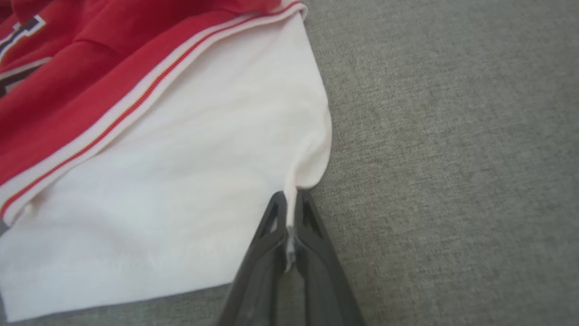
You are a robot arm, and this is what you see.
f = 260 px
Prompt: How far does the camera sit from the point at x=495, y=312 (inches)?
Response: I'd estimate 2.7 inches.

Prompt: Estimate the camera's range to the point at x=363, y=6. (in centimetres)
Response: That's 13.0 centimetres.

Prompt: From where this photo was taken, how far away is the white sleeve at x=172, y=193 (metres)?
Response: I'd say 0.095 metres.

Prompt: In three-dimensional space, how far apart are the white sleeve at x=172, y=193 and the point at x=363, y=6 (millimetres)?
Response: Roughly 124 millimetres in a straight line.

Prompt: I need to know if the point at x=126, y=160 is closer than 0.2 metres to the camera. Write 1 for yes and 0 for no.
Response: 1

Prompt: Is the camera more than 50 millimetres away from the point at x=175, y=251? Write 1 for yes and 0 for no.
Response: 1

